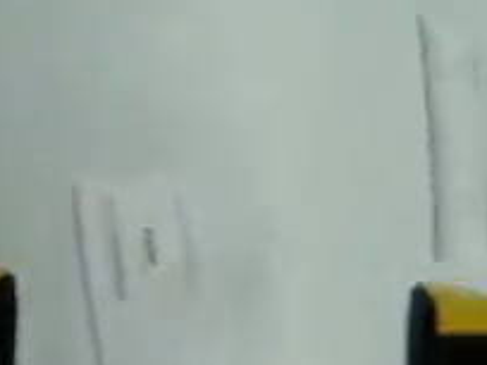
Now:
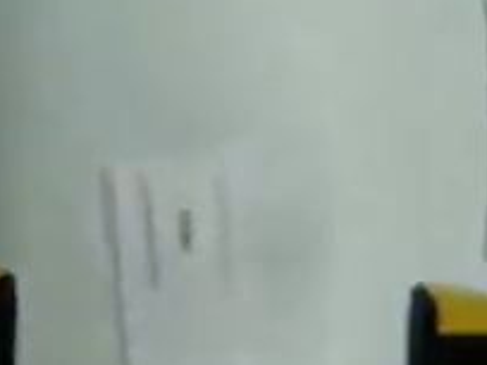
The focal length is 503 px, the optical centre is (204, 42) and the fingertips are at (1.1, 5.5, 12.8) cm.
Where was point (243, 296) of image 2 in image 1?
[207, 307]
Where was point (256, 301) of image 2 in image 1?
[219, 312]
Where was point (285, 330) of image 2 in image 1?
[246, 339]
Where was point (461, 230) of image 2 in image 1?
[409, 237]
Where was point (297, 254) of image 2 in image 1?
[254, 266]
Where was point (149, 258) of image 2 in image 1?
[117, 273]
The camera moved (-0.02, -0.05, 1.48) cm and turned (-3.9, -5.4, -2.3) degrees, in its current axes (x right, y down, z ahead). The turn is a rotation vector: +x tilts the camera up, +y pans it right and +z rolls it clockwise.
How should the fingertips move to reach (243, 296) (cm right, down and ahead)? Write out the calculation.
Match in image 1: (207, 307)
Lens distortion: too large to triangulate
Depth: about 13.6 cm
Right of the camera: about 1.2 cm
Down from the camera: about 7.6 cm
Offset = (right, down, depth) - fingertips = (1.2, 7.6, 13.6) - (1.1, 5.5, 12.8) = (0.1, 2.1, 0.8) cm
Between the fingers? no
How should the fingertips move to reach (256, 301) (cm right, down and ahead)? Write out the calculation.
Match in image 1: (219, 312)
Lens distortion: too large to triangulate
Depth: about 13.6 cm
Right of the camera: about 1.6 cm
Down from the camera: about 7.8 cm
Offset = (right, down, depth) - fingertips = (1.6, 7.8, 13.6) - (1.1, 5.5, 12.8) = (0.5, 2.3, 0.8) cm
Between the fingers? no
